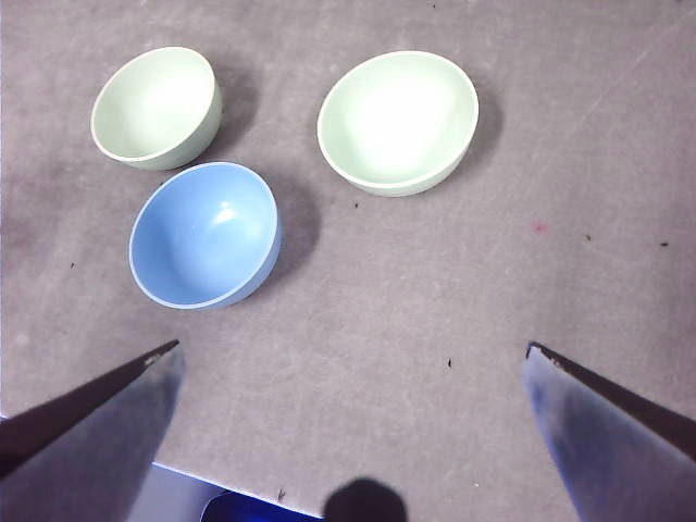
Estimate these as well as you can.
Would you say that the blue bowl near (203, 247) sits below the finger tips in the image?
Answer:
no
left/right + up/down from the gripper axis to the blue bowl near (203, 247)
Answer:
left: 14.5 centimeters; down: 8.7 centimeters
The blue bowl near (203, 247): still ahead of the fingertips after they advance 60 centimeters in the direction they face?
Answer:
no
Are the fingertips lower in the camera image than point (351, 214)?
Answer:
yes
